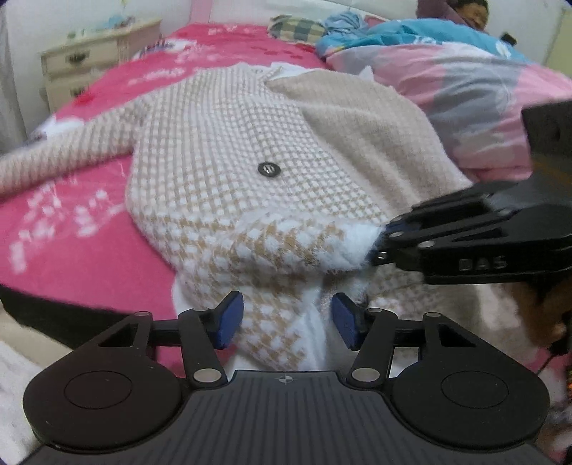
The scene depth at point (247, 133) is thirty-two centimetres.
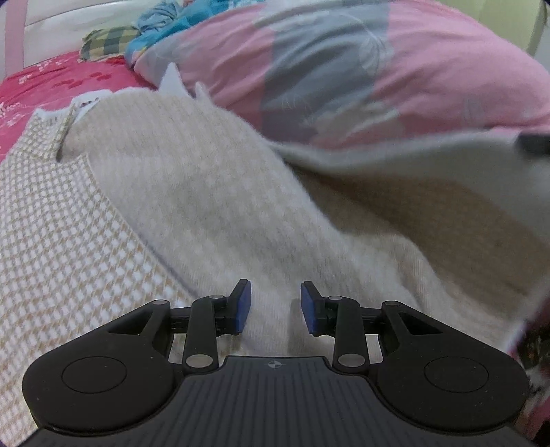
The scene depth at point (141, 344) is six centimetres.
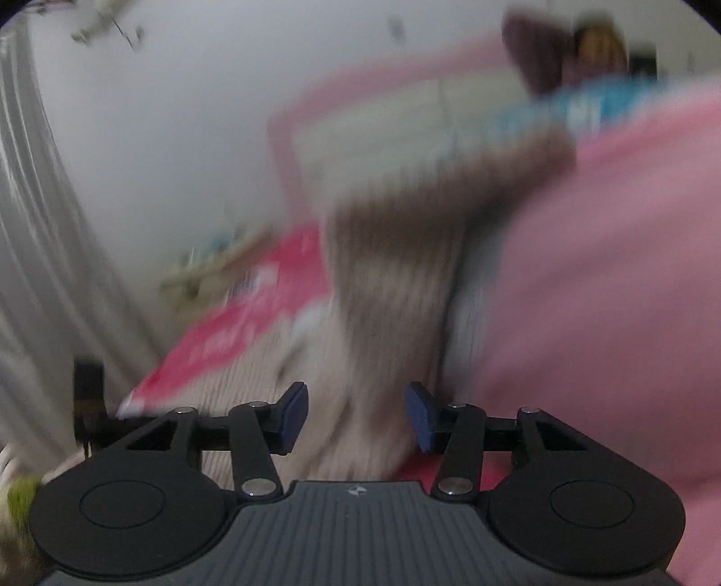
The scene depth at point (209, 200) is one hundred forty-six centimetres.
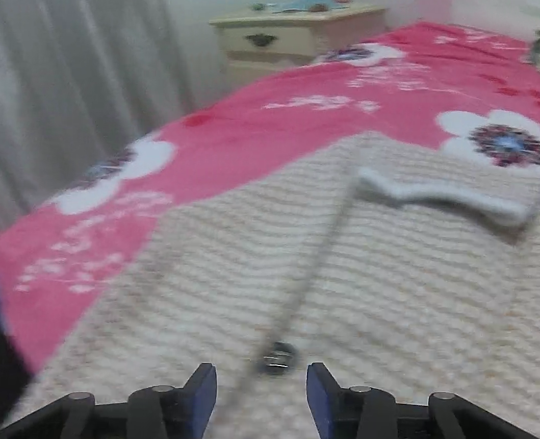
The scene depth at point (127, 350) is twenty-six centimetres.
